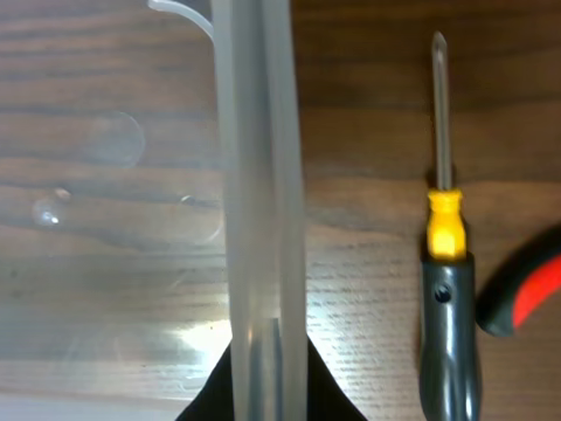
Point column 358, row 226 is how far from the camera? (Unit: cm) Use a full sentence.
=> The distance from the camera to point column 358, row 226 is 14.5 cm.
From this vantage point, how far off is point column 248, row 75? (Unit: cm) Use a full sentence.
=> Along the camera's viewing axis, point column 248, row 75 is 13.2 cm out.
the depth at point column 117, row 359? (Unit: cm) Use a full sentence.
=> The camera sees point column 117, row 359 at a depth of 16.8 cm.
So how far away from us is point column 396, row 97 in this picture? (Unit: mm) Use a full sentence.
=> The camera is separated from point column 396, row 97 by 132 mm.
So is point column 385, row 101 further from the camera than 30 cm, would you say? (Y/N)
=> N
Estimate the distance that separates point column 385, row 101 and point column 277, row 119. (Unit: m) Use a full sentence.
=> The Euclidean distance from point column 385, row 101 to point column 277, row 119 measures 0.038 m.
